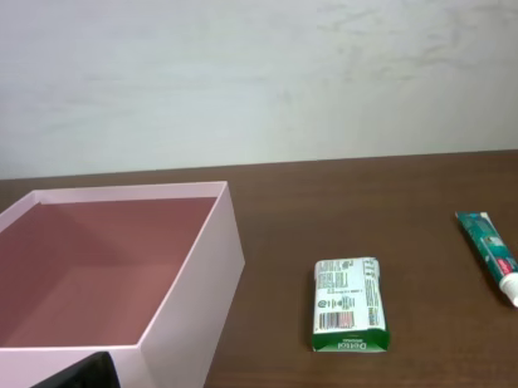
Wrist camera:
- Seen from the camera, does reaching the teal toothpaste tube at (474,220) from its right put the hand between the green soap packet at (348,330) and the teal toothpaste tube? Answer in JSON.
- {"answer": "no"}
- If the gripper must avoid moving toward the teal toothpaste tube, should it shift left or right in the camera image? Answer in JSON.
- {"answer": "left"}
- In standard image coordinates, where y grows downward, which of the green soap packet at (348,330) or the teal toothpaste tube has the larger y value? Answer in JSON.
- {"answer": "the green soap packet"}
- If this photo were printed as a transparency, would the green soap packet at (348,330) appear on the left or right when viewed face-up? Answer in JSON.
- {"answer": "right"}
